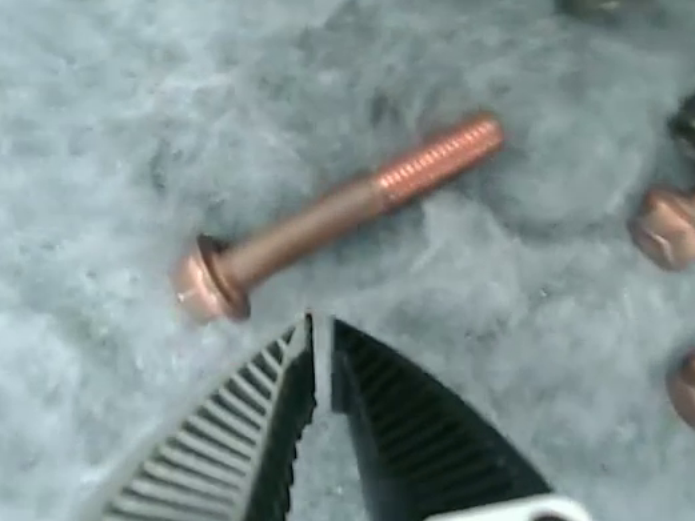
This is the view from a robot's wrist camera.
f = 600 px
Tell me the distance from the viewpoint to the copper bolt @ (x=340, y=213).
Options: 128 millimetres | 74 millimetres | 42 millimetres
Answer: 128 millimetres
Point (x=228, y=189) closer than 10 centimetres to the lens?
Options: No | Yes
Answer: No
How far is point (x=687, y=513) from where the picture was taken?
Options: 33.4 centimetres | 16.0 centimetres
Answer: 16.0 centimetres
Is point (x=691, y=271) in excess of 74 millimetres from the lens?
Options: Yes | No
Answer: Yes
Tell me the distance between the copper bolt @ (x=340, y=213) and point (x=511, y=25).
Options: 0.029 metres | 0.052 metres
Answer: 0.052 metres
